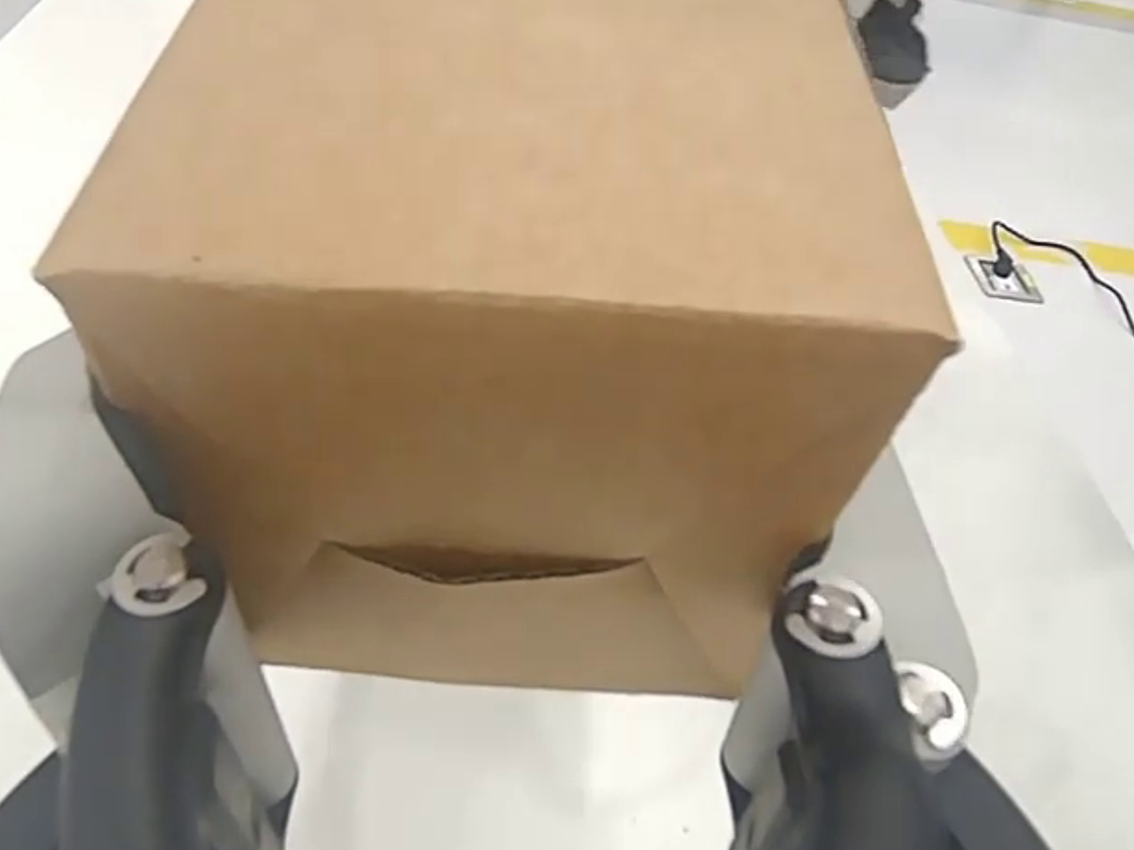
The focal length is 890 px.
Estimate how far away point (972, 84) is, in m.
2.292
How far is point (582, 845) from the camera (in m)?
0.252
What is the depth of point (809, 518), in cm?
9.4
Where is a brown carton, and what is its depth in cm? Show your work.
Location: (499, 261)
Edge pixels: (51, 243), (953, 344)
Apparent size = √((953 - 51)² + (344 - 243)²) = 908 px
Actual size ≈ 8.0 cm
Distance from the camera = focal length × actual size / apparent size = 890 × 8.0 / 908 = 7.8 cm
